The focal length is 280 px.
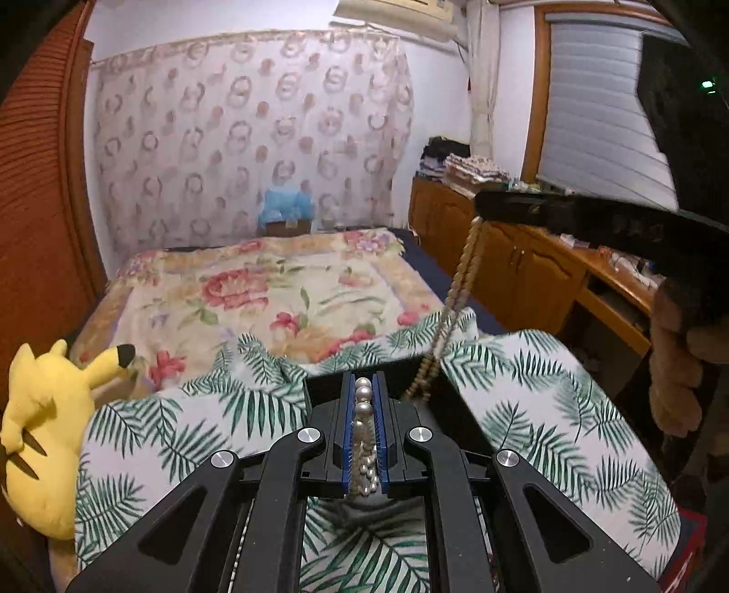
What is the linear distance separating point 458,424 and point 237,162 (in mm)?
1921

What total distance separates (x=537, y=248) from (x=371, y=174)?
127.5 centimetres

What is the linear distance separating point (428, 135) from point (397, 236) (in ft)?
3.693

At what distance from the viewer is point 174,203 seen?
1479 mm

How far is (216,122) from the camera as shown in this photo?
1.308 metres

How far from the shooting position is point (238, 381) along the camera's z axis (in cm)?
50.2

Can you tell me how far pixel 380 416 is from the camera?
0.300ft

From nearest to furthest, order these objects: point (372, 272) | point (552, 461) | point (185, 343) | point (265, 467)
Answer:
point (265, 467), point (552, 461), point (185, 343), point (372, 272)

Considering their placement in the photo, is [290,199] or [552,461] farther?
[290,199]

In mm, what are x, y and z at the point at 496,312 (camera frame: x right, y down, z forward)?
(756, 12, 1482)

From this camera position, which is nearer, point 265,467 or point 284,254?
point 265,467

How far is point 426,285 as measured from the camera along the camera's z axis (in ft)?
3.530

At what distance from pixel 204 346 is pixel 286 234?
1.119m

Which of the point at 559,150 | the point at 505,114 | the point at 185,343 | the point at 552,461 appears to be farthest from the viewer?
the point at 505,114

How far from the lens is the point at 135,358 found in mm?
579

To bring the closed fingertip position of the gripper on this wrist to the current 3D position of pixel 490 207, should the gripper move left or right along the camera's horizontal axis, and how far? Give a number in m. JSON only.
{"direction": "right", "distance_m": 0.067}

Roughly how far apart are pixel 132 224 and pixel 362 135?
176.0 centimetres

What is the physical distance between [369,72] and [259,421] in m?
2.118

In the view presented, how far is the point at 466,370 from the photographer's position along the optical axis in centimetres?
33.2

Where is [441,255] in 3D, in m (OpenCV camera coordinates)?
(0.541, -0.387, 1.907)

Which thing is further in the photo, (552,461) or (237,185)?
(237,185)

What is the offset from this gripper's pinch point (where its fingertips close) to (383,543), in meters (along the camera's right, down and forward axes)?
(0.015, 0.152, 0.037)

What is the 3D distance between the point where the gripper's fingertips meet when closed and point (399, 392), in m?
0.163

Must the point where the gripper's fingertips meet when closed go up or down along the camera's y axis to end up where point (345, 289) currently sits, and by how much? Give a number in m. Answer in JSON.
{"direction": "up", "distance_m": 0.110}

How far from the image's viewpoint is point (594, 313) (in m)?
0.902

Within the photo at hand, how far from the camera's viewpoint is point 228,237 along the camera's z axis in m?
1.782

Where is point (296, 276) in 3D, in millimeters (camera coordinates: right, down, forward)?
(-260, -129, 1047)
